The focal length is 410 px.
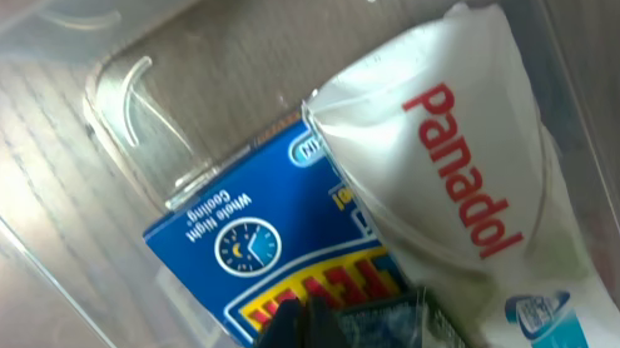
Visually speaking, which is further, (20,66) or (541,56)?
(541,56)

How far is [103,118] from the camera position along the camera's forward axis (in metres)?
0.139

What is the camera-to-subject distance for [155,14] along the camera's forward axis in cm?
13.3

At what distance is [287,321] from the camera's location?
79 millimetres

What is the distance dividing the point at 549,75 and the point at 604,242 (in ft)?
0.283

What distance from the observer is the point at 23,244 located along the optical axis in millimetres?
146

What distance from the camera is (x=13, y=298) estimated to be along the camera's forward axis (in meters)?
0.152

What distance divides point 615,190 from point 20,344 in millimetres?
260

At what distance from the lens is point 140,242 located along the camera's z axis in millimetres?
154

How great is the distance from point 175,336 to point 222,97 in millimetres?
101

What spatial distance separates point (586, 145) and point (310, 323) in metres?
0.156

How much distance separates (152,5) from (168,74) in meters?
0.022

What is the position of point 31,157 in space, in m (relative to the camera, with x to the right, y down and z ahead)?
(-0.097, -0.006, 0.139)

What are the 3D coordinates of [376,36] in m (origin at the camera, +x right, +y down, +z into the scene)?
(0.024, -0.049, 0.147)

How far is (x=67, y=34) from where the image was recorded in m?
0.130

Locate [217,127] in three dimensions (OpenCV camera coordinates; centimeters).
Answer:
(-3.3, -1.7, 14.6)

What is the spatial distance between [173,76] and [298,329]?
0.099 m

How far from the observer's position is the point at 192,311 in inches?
6.46

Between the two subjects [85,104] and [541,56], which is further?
[541,56]

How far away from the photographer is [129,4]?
0.430ft

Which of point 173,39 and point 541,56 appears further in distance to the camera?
point 541,56
